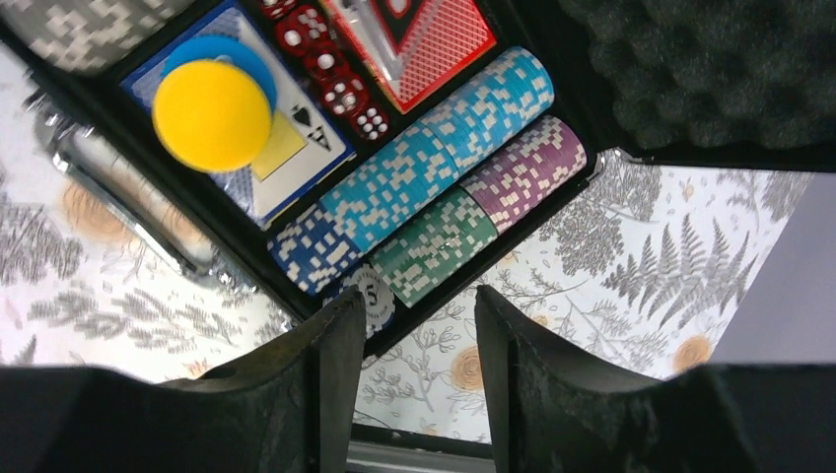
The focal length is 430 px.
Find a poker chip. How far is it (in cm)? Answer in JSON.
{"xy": [541, 158], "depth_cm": 23.9}
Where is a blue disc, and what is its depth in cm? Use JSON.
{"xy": [213, 46], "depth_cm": 19.2}
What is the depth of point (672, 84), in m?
0.21
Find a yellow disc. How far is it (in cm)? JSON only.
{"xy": [213, 117], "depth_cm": 19.6}
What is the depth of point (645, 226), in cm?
33.1
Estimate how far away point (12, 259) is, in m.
0.23
